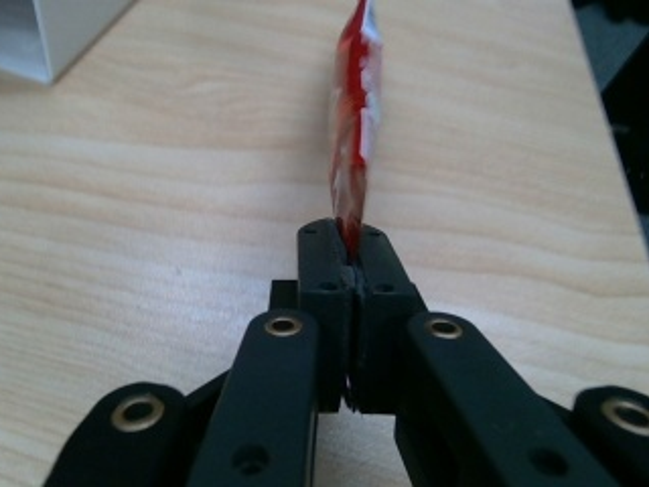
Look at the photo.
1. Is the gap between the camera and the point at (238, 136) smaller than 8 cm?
No.
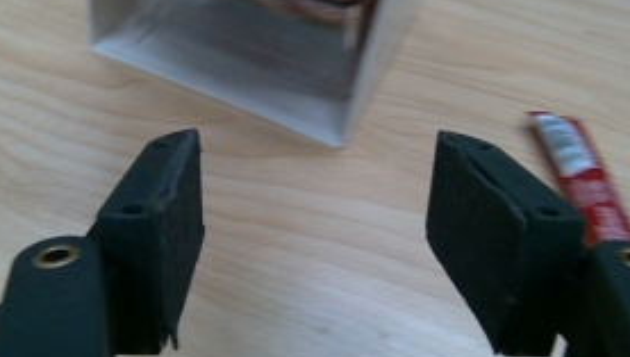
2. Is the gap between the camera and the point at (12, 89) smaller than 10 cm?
No.
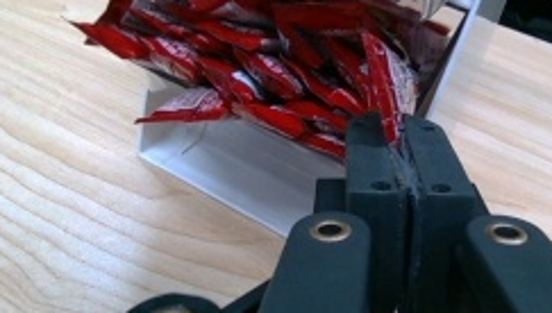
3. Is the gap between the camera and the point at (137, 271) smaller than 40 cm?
Yes.
